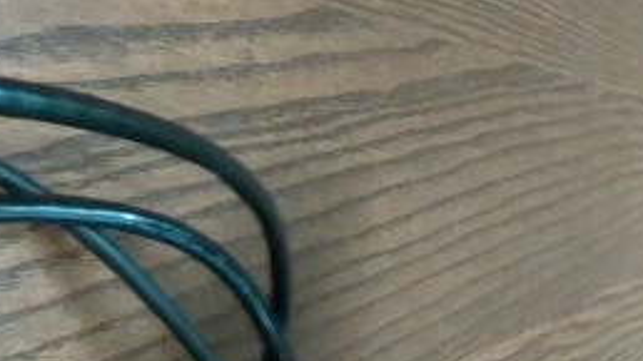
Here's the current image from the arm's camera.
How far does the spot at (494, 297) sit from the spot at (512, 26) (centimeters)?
12.1
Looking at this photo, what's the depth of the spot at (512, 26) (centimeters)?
36.5
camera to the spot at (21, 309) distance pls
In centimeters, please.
14.2
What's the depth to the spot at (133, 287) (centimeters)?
16.3
